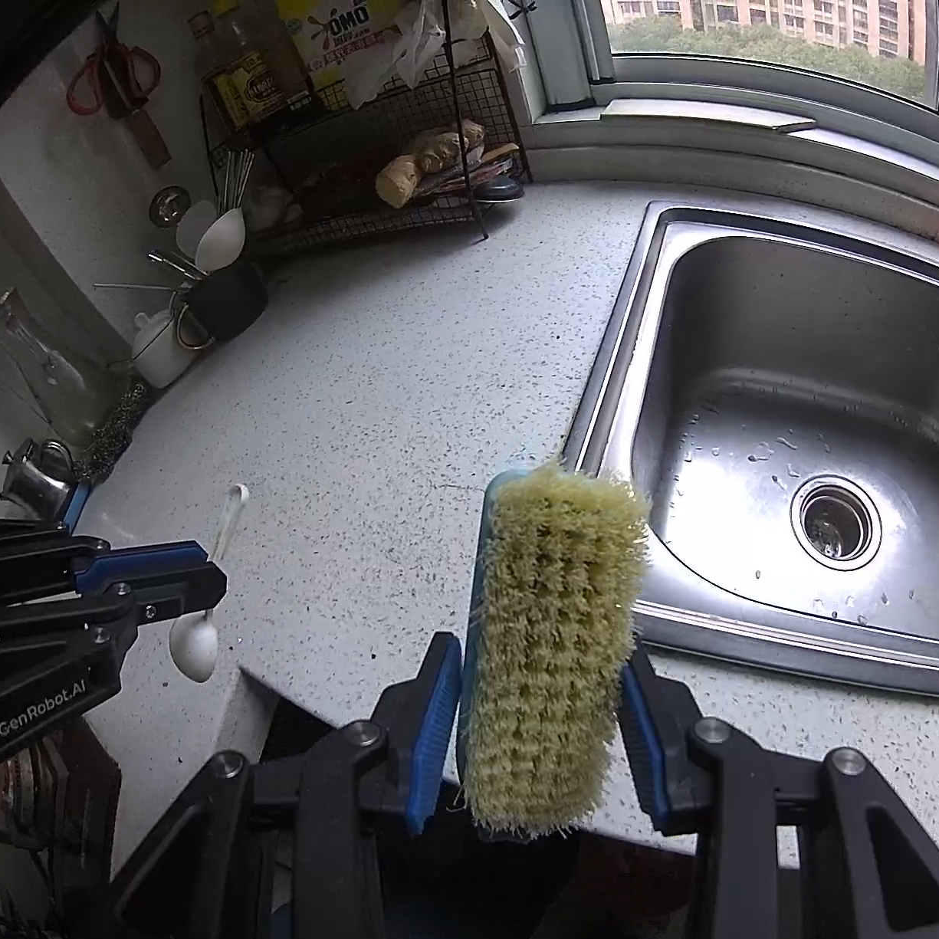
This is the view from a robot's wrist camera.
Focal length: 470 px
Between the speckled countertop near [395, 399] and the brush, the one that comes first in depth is the brush.
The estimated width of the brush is 3.6 centimeters.
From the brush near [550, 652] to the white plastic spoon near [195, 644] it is 14.3 centimeters.
